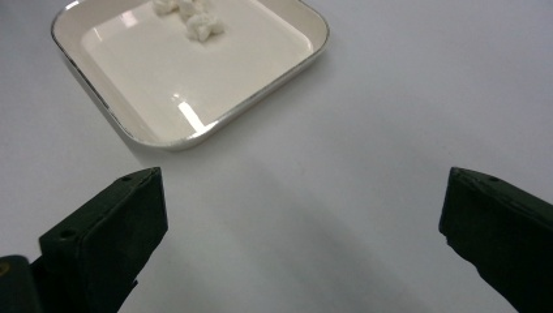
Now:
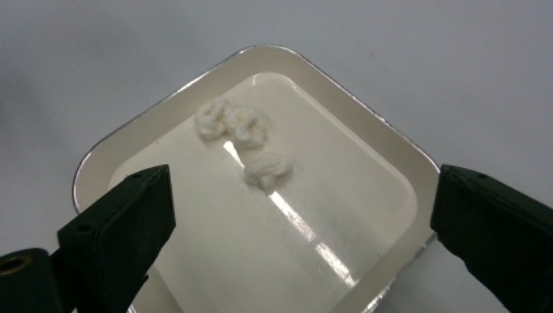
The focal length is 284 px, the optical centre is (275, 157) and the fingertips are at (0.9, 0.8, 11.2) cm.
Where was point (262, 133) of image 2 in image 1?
[203, 6]
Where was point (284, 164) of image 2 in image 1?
[216, 19]
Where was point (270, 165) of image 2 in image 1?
[205, 18]
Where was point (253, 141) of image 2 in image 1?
[195, 9]
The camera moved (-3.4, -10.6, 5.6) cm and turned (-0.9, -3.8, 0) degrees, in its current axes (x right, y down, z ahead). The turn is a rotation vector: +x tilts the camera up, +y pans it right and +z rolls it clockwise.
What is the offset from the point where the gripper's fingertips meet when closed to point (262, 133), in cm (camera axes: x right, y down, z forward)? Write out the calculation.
Same point in image 1: (203, 6)
Lens distortion: small
Without the rotation = (203, 6) rotated by (0.9, 3.8, 0) degrees = (222, 2)
Disparity in y = 2 - 133 = -131 px
Pixels from centre = 2 - 157 = -155 px
Depth = (focal length * move down - pixels from centre * move ahead) / disparity = (284 * (-10.6) - (-155) * 5.6) / (-131) = (-3010.4 - (-868)) / (-131) = -2142.4 / (-131) = 16.4 cm
Right of the camera = (x - centre x) * depth / focal length = (262 - 275) * 16.4 / 284 = -0.8 cm
Down from the camera = (y - centre y) * depth / focal length = (133 - 157) * 16.4 / 284 = -1.4 cm
Offset = (right, down, depth) - fingertips = (-0.8, -1.4, 16.4) - (0.9, 0.8, 11.2) = (-1.7, -2.2, 5.2) cm
Is that point where the fingertips would close? no
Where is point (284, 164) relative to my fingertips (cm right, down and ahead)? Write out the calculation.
Same point in image 1: (216, 19)
Lens distortion: small
Without the rotation = (216, 19) rotated by (0.9, 3.8, 0) degrees = (235, 15)
Disparity in y = 15 - 164 = -149 px
Pixels from centre = 15 - 157 = -142 px
Depth = (focal length * move down - pixels from centre * move ahead) / disparity = (284 * (-10.6) - (-142) * 5.6) / (-149) = (-3010.4 - (-795.2)) / (-149) = -2215.2 / (-149) = 14.9 cm
Right of the camera = (x - centre x) * depth / focal length = (284 - 275) * 14.9 / 284 = 0.5 cm
Down from the camera = (y - centre y) * depth / focal length = (164 - 157) * 14.9 / 284 = 0.4 cm
Offset = (right, down, depth) - fingertips = (0.5, 0.4, 14.9) - (0.9, 0.8, 11.2) = (-0.4, -0.4, 3.7) cm
Is that point where the fingertips would close? no
